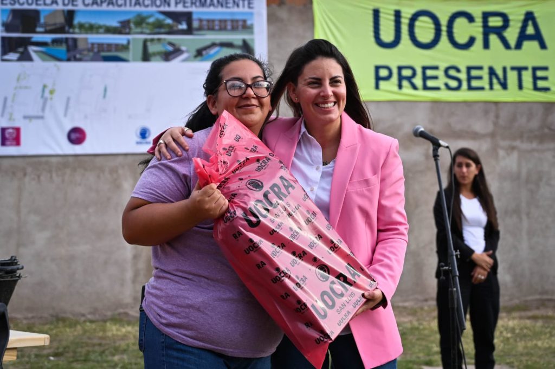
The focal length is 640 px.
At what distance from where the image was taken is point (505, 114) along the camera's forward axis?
7758mm

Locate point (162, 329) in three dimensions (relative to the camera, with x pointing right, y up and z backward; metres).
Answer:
(-0.34, -0.43, -1.93)

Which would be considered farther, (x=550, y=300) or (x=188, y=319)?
(x=550, y=300)

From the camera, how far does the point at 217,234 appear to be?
73.3 inches

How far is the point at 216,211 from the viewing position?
182 centimetres

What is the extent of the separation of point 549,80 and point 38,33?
5945 millimetres

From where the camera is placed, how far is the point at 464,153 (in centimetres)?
543

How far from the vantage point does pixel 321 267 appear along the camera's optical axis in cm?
198

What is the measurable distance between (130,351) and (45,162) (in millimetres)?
2494

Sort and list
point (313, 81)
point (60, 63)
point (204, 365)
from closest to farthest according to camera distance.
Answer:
1. point (204, 365)
2. point (313, 81)
3. point (60, 63)

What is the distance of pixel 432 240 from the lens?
764 centimetres

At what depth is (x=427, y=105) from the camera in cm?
770

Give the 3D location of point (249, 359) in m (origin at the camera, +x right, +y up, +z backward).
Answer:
(-0.09, -0.55, -2.02)

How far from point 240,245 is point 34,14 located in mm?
6231

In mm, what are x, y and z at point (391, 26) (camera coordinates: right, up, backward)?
(1344, 1864, -7590)

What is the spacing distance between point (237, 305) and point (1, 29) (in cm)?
625

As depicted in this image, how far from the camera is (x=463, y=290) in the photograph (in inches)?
202

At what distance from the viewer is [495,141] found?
778cm

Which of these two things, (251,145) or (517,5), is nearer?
(251,145)

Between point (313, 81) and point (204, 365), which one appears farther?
point (313, 81)

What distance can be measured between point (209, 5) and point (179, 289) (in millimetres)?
5922

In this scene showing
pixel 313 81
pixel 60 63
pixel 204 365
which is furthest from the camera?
pixel 60 63

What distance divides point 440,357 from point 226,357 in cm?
421
